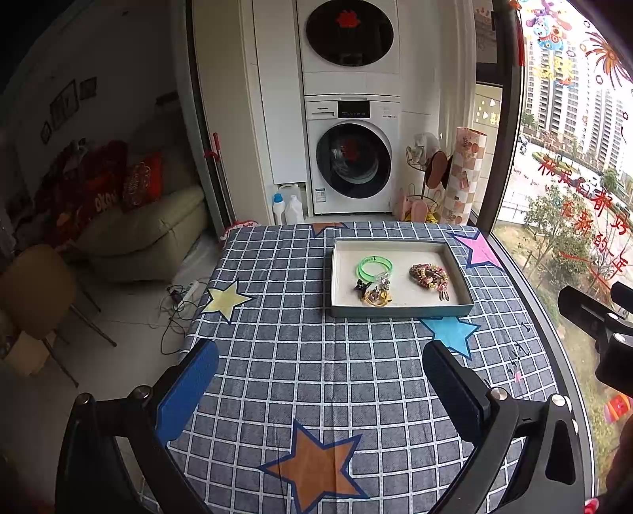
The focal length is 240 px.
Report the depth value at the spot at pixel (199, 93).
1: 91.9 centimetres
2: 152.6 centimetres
1
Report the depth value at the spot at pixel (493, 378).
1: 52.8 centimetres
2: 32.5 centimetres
2
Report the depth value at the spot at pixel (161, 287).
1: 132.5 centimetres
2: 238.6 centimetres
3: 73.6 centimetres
1
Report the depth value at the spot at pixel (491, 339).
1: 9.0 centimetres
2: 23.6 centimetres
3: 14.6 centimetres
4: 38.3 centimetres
4
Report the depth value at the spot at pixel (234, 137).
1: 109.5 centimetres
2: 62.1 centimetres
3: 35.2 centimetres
1
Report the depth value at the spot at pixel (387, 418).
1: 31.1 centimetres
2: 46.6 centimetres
1
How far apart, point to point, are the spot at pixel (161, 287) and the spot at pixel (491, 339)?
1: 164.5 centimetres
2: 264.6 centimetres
1
